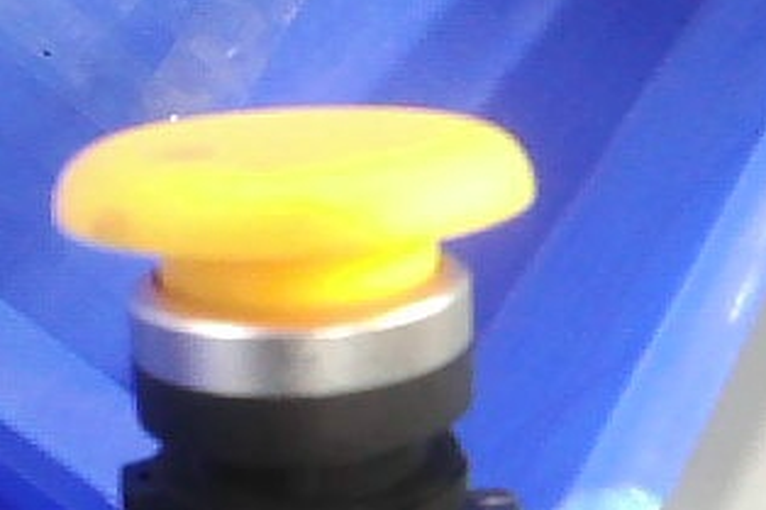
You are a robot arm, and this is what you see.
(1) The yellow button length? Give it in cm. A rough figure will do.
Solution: 4 centimetres.
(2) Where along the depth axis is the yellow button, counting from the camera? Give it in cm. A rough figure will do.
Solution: 9 centimetres.
